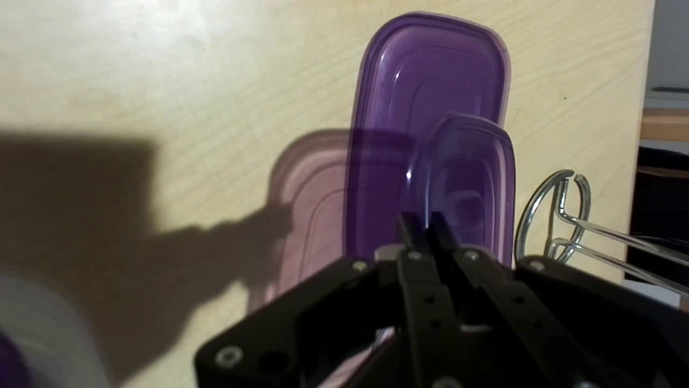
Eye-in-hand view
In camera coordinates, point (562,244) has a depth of 49.8 cm.
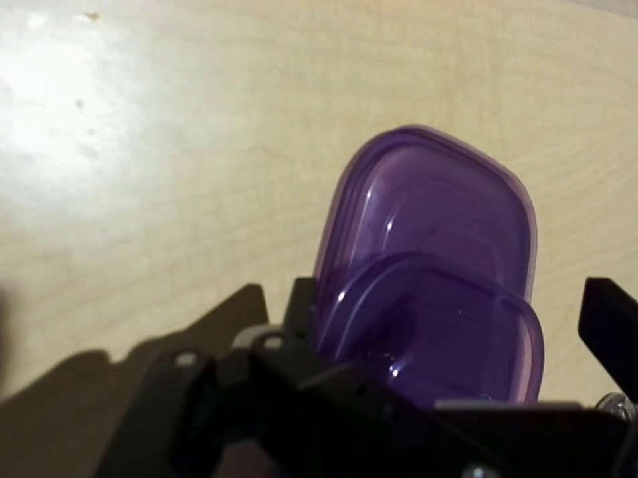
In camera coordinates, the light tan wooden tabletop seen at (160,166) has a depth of 15.2 cm.
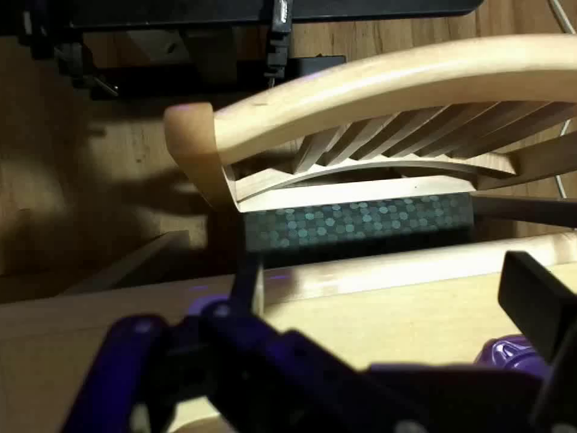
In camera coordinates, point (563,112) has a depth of 39.2 cm.
